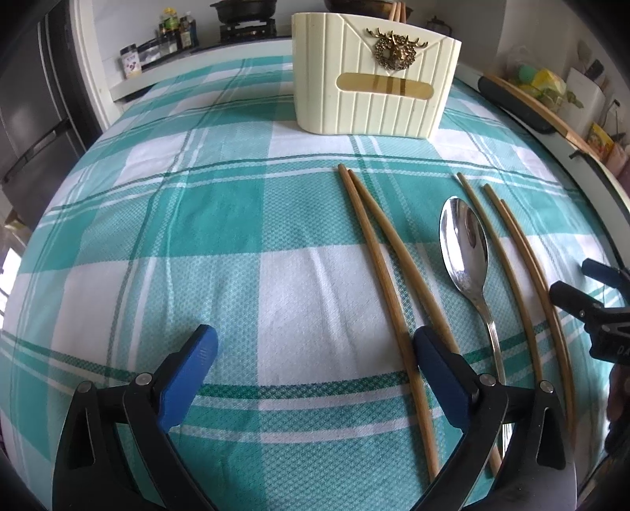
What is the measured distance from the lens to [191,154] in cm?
20.3

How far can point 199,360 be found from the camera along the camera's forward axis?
0.296 ft

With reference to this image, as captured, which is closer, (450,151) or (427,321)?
(427,321)

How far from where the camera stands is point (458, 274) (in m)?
0.127

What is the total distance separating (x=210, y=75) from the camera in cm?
39.8

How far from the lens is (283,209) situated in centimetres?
16.1

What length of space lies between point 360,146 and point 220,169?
129 mm

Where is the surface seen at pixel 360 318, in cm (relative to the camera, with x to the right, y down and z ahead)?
(2.4, 2.9, 11.9)

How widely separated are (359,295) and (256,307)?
5.4 cm

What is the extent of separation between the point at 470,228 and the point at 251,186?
0.513ft

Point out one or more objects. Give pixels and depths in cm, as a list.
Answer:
- cream utensil holder (375,74): 16.4 cm
- steel spoon (466,251): 12.6 cm

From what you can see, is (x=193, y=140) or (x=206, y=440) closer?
(x=206, y=440)

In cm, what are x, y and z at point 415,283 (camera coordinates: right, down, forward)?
(5.7, 1.3, 12.7)

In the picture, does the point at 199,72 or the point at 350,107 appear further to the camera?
the point at 199,72

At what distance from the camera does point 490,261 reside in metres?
0.140

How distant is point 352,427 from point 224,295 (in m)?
0.094

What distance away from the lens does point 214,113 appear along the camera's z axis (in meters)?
0.260

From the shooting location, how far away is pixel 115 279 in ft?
0.419
